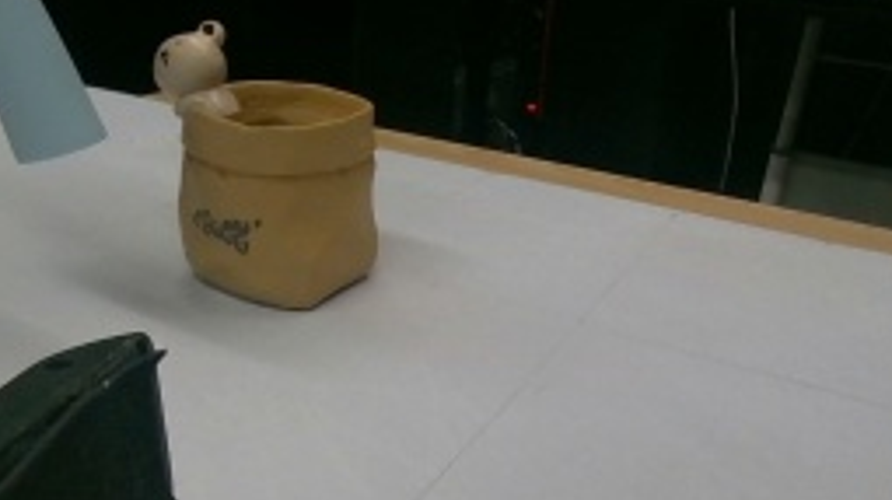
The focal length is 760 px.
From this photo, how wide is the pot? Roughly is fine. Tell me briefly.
Just about 8 cm.
